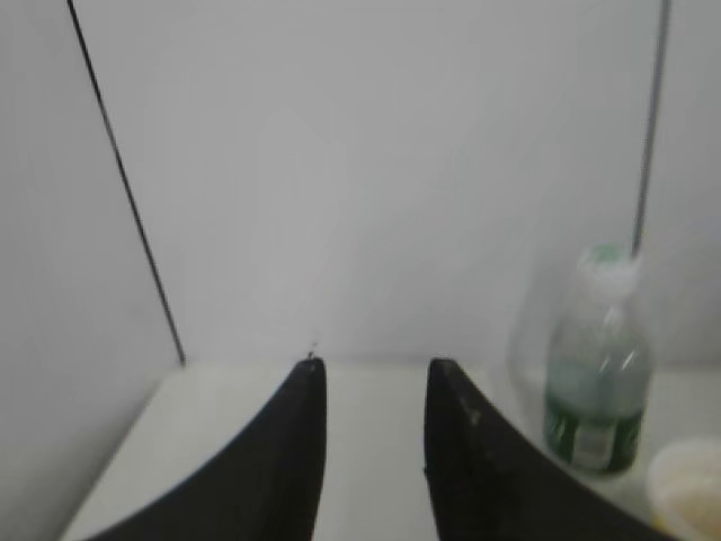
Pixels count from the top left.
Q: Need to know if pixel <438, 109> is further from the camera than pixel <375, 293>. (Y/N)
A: N
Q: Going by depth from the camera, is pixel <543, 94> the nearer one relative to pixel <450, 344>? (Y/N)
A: Y
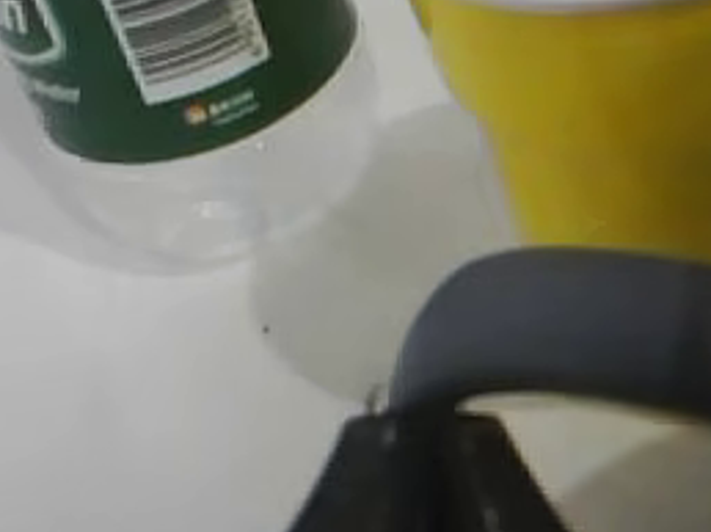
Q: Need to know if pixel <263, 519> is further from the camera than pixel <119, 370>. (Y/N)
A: N
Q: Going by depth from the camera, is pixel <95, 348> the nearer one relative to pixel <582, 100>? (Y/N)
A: N
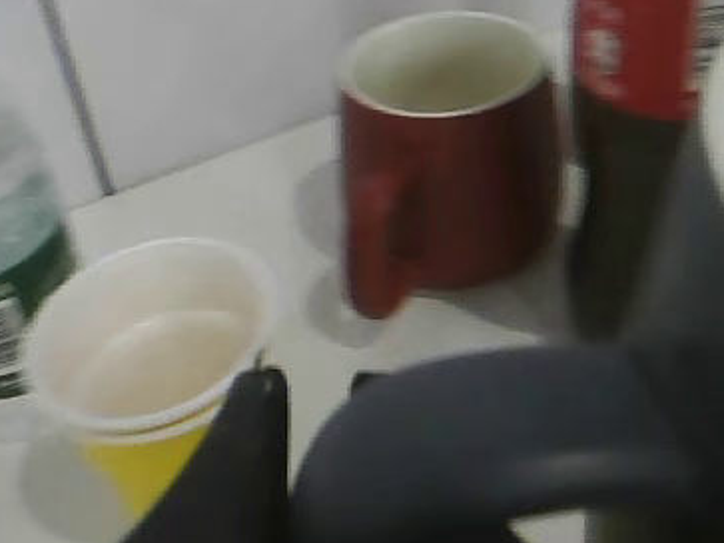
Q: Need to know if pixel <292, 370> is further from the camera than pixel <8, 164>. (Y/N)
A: Y
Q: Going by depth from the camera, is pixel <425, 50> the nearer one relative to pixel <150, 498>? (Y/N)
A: N
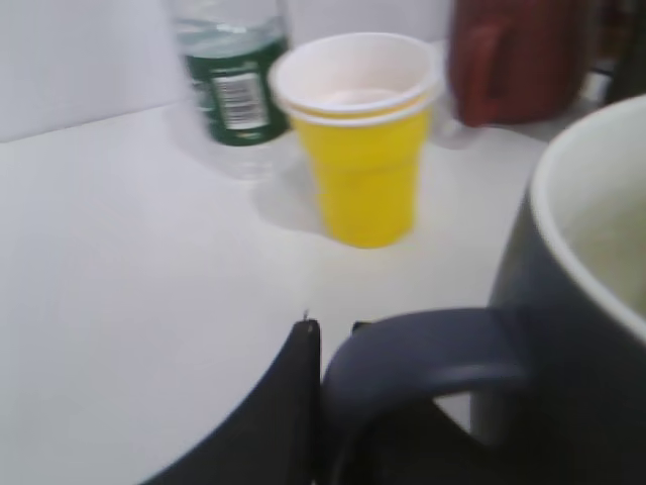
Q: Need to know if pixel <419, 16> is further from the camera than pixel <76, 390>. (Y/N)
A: Y
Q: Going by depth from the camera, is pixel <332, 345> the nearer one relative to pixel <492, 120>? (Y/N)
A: Y
